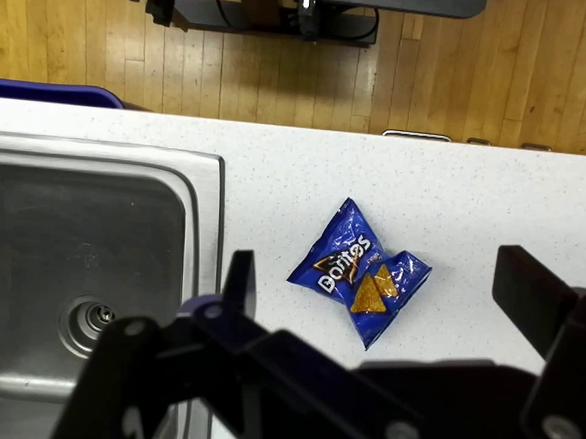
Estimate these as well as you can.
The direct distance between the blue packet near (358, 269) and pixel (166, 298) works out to 358 mm.
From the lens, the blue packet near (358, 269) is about 521 mm away.
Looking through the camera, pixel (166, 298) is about 728 mm away.
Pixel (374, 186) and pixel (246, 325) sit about 465 mm from each other.
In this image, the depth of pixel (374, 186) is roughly 552 mm.
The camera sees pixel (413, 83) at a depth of 1348 mm.
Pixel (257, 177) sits 551 mm from the camera.
